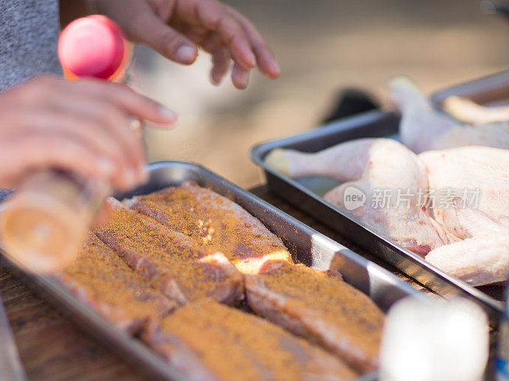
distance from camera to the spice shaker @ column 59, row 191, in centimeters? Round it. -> about 51cm
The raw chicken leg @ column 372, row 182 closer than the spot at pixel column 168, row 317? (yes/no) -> no
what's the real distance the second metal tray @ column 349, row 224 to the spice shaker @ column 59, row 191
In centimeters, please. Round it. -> about 30cm
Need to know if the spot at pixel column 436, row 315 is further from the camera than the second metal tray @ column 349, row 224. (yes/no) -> no
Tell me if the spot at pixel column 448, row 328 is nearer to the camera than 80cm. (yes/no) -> yes
